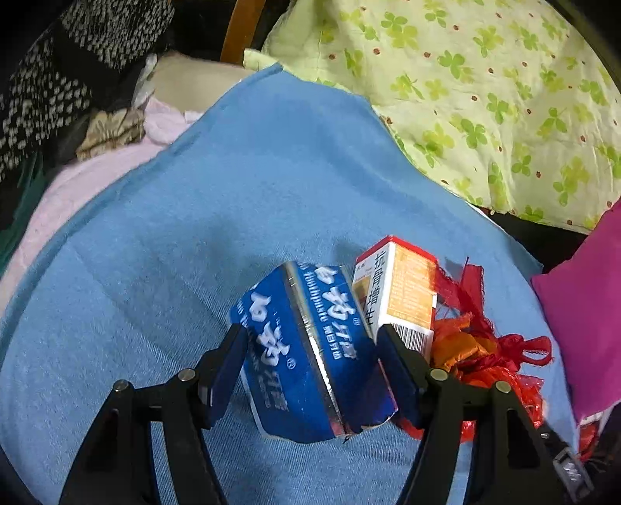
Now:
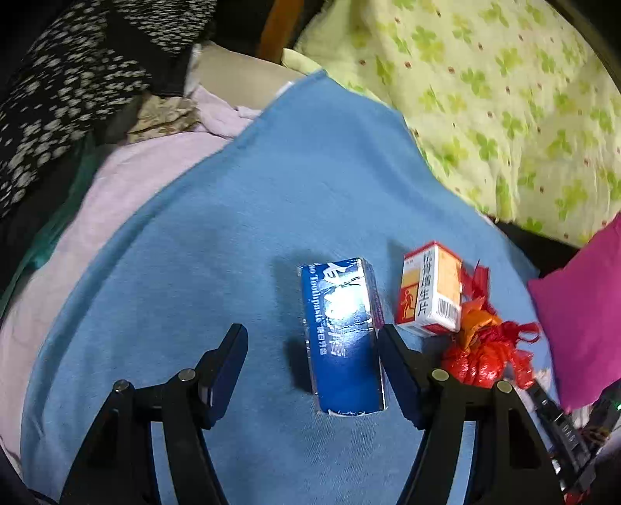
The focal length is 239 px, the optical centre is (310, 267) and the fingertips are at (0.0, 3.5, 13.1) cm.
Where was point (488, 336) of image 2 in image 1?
[479, 361]
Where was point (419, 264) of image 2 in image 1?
[370, 270]
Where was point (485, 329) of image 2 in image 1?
[468, 360]
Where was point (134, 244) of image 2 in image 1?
[57, 261]
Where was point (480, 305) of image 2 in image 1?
[467, 321]
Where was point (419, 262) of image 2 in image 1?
[371, 268]
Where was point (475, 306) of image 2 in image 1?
[458, 324]
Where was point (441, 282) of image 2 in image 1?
[396, 296]
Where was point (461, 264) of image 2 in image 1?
[437, 264]
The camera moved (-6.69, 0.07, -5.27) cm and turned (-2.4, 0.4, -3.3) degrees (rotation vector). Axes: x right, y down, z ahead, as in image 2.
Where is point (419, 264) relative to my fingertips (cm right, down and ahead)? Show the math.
Match in image 1: (370, 270)
Lens distortion: too large to triangulate
Depth by eye ≈ 22.0 cm
Right of the camera ≈ 10.8 cm
Down from the camera ≈ -0.3 cm
From the fingertips = (right, down, depth) − fingertips = (10.8, -0.3, 22.0) − (0.0, 3.5, 13.1) = (10.8, -3.8, 8.9) cm
Between the fingers? no
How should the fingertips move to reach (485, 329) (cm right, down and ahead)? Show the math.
Match in image 1: (468, 360)
Lens distortion: too large to triangulate
Depth by eye ≈ 18.8 cm
Right of the camera ≈ 17.7 cm
Down from the camera ≈ 6.3 cm
From the fingertips = (right, down, depth) − fingertips = (17.7, 6.3, 18.8) − (0.0, 3.5, 13.1) = (17.7, 2.8, 5.7) cm
Between the fingers? no
